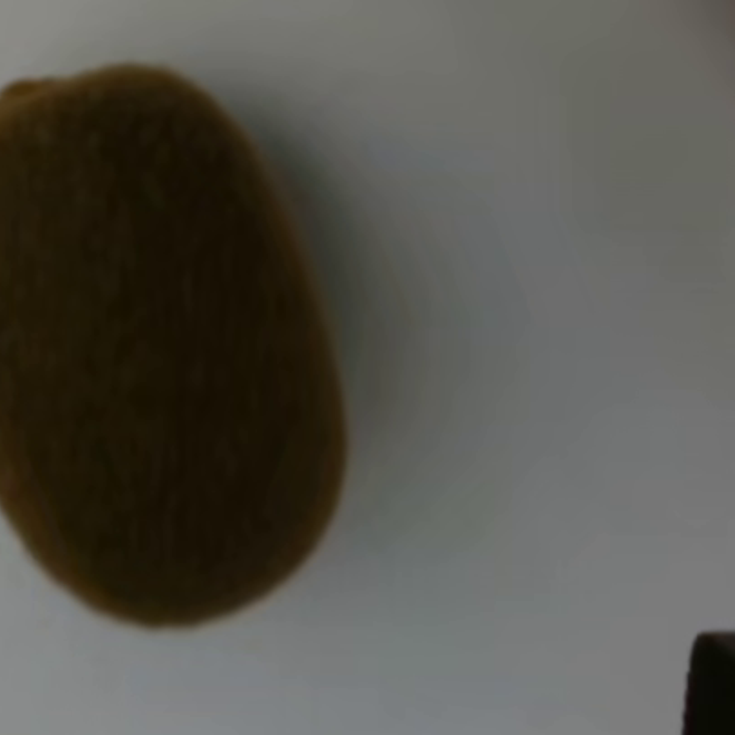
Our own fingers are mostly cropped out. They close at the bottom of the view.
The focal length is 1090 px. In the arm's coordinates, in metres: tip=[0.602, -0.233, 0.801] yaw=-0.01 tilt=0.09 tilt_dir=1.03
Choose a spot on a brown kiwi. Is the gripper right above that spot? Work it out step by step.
Brown kiwi: at (131, 343)
Where the gripper would land: (281, 577)
Error right in the picture ≈ -0.019 m
Error up in the picture ≈ 0.034 m
Picture right, in the arm's axes = (cos(yaw), sin(yaw)) = (cos(-0.01), sin(-0.01)) = (1.000, -0.010)
Picture up, in the arm's axes = (-sin(yaw), cos(yaw)) = (0.010, 1.000)
Move = error right × picture right + error up × picture up = -0.019 × (1.000, -0.010) + 0.034 × (0.010, 1.000) = (-0.019, 0.034) m
Goal = tip + move = (0.602, -0.233) + (-0.019, 0.034) = (0.583, -0.199) m
Length of the move = √((-0.019)² + 0.034²) = 0.039 m
Lined up (within 0.02 m)? 0.039 ≥ 0.02, so no
